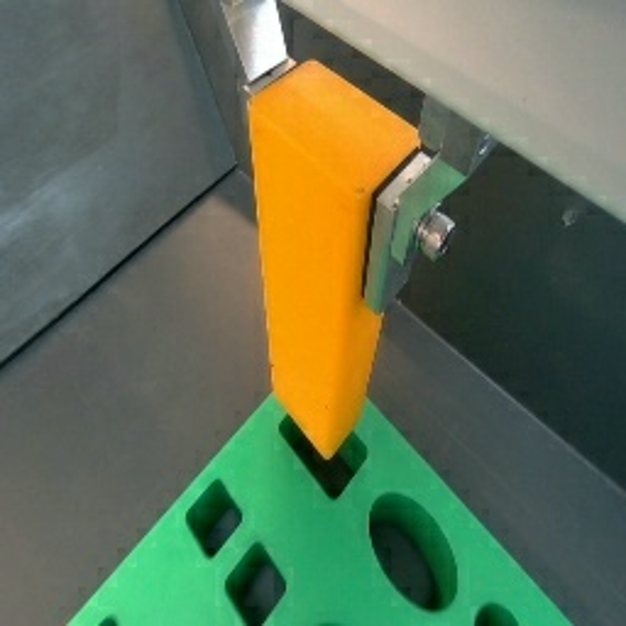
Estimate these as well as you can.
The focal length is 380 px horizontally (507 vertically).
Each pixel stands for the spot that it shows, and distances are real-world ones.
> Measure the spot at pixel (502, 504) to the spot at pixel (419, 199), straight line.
Looks like 0.240 m.
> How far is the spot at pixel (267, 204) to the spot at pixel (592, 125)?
roughly 0.098 m
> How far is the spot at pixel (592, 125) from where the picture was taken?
That's 0.061 m.
